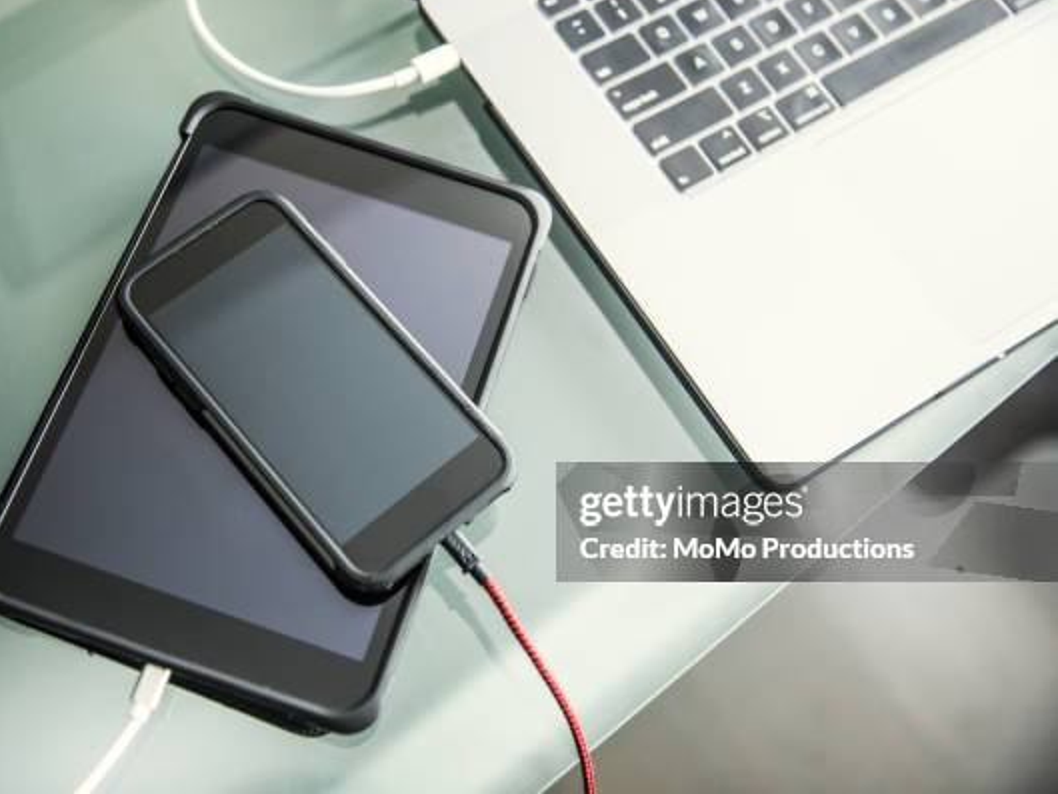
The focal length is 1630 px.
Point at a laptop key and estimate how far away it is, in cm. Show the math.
Position in the image: (913, 49)
Endpoints: (831, 93), (1001, 7)
Size in pixels = sqrt((1001 - 831)^2 + (93 - 7)^2) = 191 px
Real size: about 7.9 cm
Distance from the camera = focal length * real size / size in pixels = 1630 * 7.9 / 191 = 67.4 cm
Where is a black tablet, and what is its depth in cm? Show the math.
Position in the image: (169, 485)
Endpoints: (121, 659), (403, 155)
Size in pixels = sqrt((403 - 121)^2 + (659 - 155)^2) = 578 px
Real size: about 21.2 cm
Distance from the camera = focal length * real size / size in pixels = 1630 * 21.2 / 578 = 59.8 cm
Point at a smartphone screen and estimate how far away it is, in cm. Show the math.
Position in the image: (317, 385)
Endpoints: (185, 245), (445, 521)
Size in pixels = sqrt((445 - 185)^2 + (521 - 245)^2) = 379 px
Real size: about 14.0 cm
Distance from the camera = focal length * real size / size in pixels = 1630 * 14.0 / 379 = 60.2 cm
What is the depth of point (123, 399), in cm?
60.8
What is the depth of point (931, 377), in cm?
62.7
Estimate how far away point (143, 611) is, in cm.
58.2
